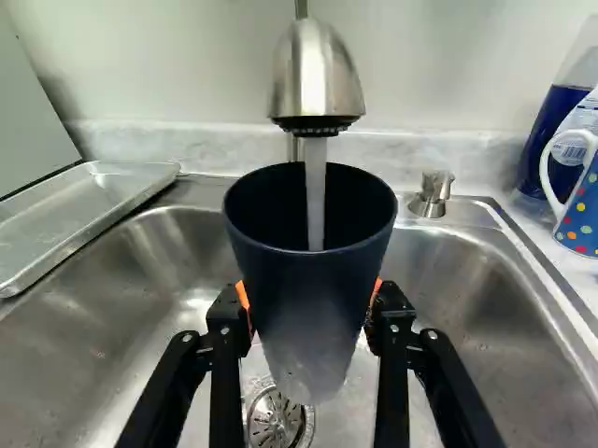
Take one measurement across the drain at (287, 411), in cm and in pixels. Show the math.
Physical size ≈ 9.8 cm
Edges: (248, 411), (313, 411)
Size in the image = 313 − 248 = 65 px
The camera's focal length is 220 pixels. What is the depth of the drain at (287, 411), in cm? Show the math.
Depth = focal length × physical size ÷ size in the image = 220 × 9.8 ÷ 65 = 33.2 cm
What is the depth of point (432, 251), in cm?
32.5
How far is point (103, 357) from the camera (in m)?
0.32
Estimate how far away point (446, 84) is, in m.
0.34
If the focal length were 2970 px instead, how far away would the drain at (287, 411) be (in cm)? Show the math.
Depth = focal length × physical size ÷ size in the image = 2970 × 9.8 ÷ 65 = 447.8 cm
